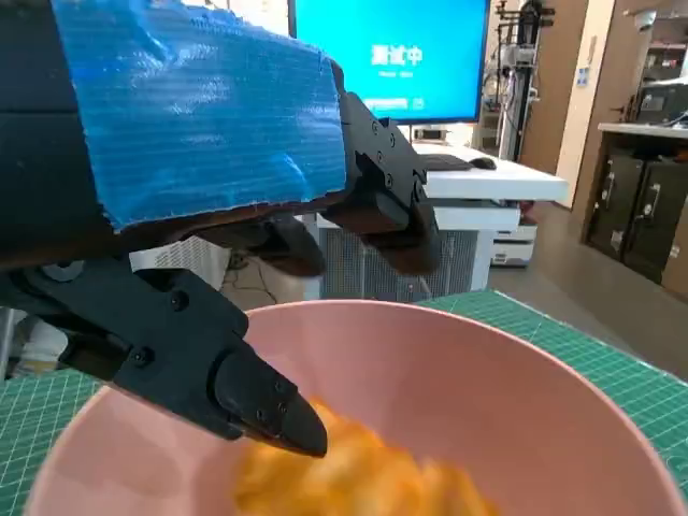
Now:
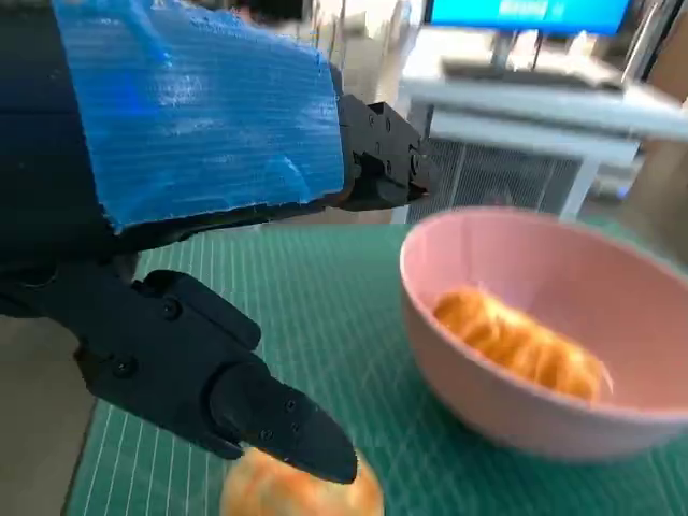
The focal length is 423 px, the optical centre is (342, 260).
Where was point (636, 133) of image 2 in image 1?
[520, 200]
